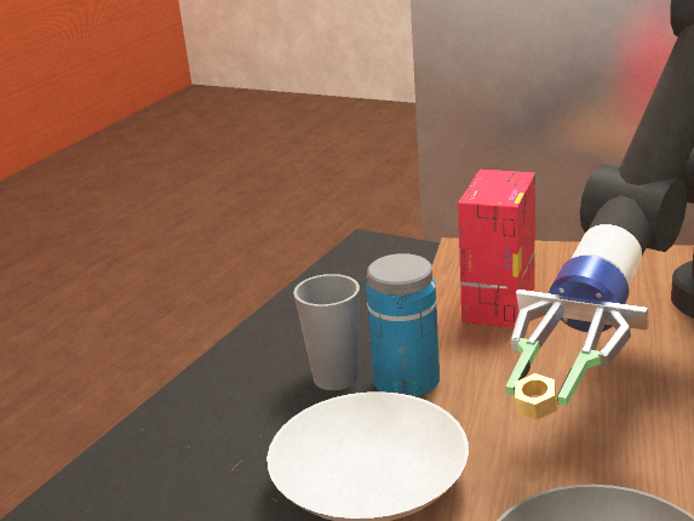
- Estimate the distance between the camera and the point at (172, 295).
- 2.536 metres
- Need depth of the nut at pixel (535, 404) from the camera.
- 0.782 metres
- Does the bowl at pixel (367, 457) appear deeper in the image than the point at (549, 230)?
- No
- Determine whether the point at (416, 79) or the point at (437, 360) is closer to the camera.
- The point at (437, 360)
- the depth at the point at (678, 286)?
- 1.094 metres
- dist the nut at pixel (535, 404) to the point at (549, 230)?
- 0.730 metres
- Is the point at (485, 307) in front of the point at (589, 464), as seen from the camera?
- No
